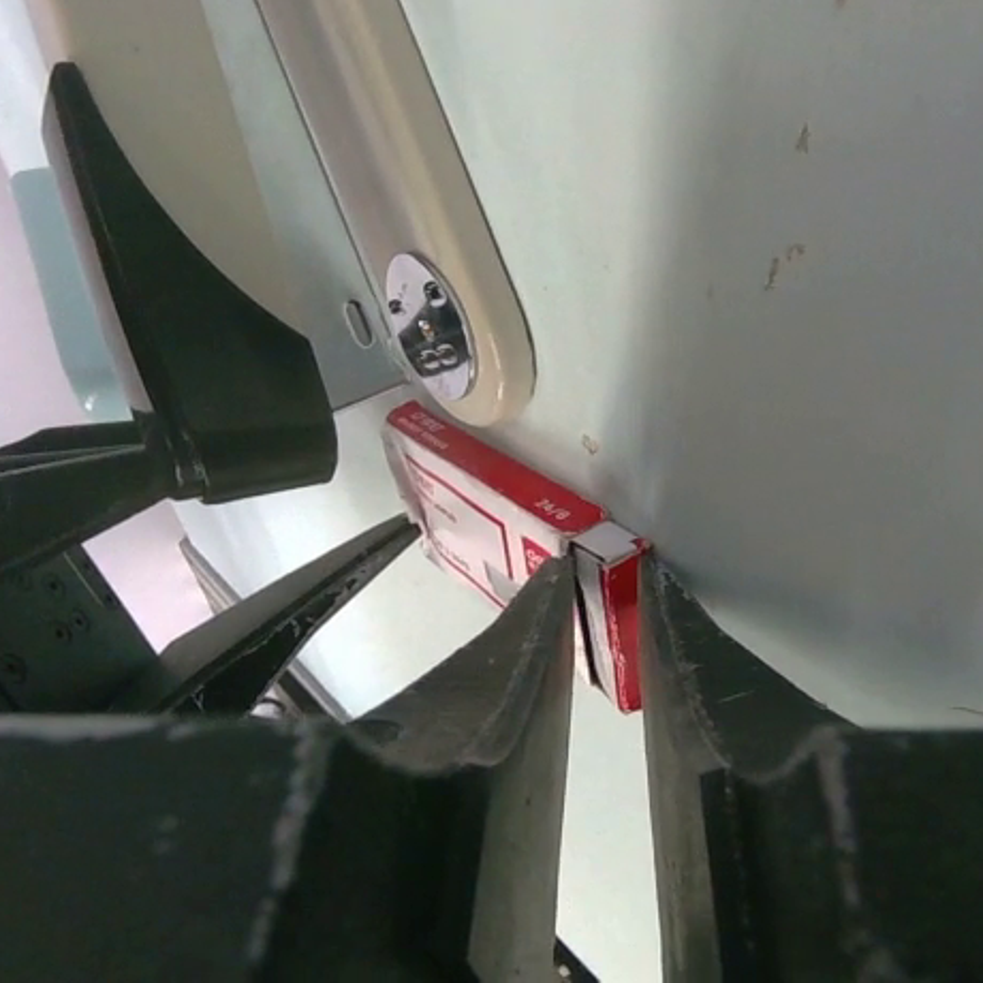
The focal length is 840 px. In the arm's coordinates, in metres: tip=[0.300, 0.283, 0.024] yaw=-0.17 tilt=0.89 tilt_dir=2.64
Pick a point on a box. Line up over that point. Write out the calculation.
Box: at (496, 518)
Going straight down, the gripper lands at: (623, 560)
Error right in the image ≈ -0.024 m
Error up in the image ≈ 0.001 m
Image right, in the arm's axes = (cos(yaw), sin(yaw)) = (cos(-0.17), sin(-0.17)) = (0.986, -0.169)
Image up, in the arm's axes = (-sin(yaw), cos(yaw)) = (0.169, 0.986)
Move = error right · image right + error up · image up = -0.024 · (0.986, -0.169) + 0.001 · (0.169, 0.986) = (-0.023, 0.005) m
Goal = tip + move = (0.300, 0.283) + (-0.023, 0.005) = (0.277, 0.288) m
Distance to move = √((-0.023)² + 0.005²) = 0.024 m
Lined up already (within 0.02 m)? 0.024 ≥ 0.02, so no
